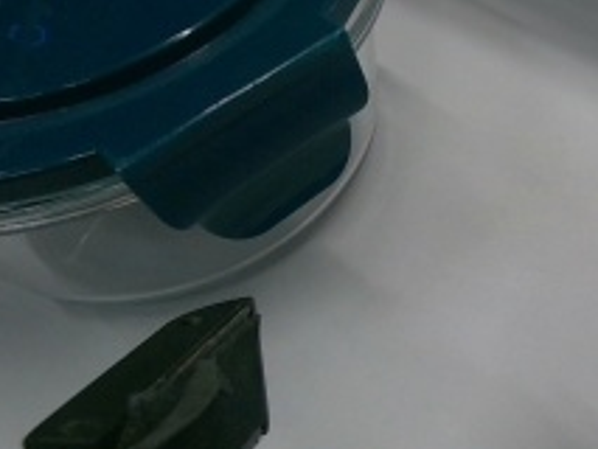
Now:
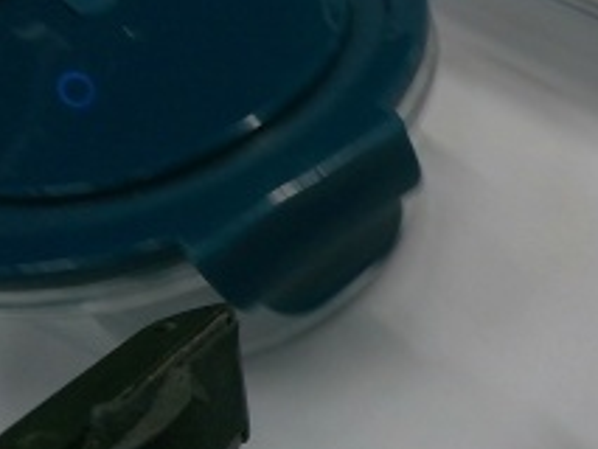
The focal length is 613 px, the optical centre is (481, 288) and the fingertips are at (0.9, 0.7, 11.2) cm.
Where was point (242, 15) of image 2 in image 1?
out of view
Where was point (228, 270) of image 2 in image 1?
[160, 187]
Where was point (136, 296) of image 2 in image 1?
[64, 213]
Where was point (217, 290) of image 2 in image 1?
[150, 207]
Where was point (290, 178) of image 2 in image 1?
[226, 92]
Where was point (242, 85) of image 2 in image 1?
out of view
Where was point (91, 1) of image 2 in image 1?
out of view
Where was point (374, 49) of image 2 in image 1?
out of view
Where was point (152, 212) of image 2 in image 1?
[79, 124]
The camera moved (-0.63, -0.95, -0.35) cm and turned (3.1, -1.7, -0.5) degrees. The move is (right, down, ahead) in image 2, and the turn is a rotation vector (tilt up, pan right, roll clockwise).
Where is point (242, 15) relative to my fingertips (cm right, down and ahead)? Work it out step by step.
Match in image 1: out of view, so can't triangulate
Depth by eye ≈ 15.2 cm
Right of the camera = (x - centre x) × depth / focal length = (242 - 481) × 15.2 / 613 = -5.9 cm
Down from the camera = (y - centre y) × depth / focal length = (15 - 288) × 15.2 / 613 = -6.8 cm
From the fingertips = (right, down, depth) - fingertips = (-5.9, -6.8, 15.2) - (0.9, 0.7, 11.2) = (-6.8, -7.5, 4.0) cm
Between the fingers? no
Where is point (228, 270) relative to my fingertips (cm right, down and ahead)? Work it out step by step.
Match in image 1: (160, 187)
Lens distortion: small
Corrected for the turn = (160, 187) rotated by (-3.1, 1.7, 0.5) degrees = (186, 219)
Shift in y = 219 - 270 = -51 px
Pixels from centre = 219 - 288 = -69 px
Depth = (focal length × move down - pixels from centre × move ahead) / shift = (613 × (-0.95) - (-69) × (-0.35)) / (-51) = (-582.35 - 24.15) / (-51) = -606.5 / (-51) = 11.9 cm
Right of the camera = (x - centre x) × depth / focal length = (228 - 481) × 11.9 / 613 = -4.9 cm
Down from the camera = (y - centre y) × depth / focal length = (270 - 288) × 11.9 / 613 = -0.3 cm
From the fingertips = (right, down, depth) - fingertips = (-4.9, -0.3, 11.9) - (0.9, 0.7, 11.2) = (-5.8, -1.0, 0.7) cm
Between the fingers? no
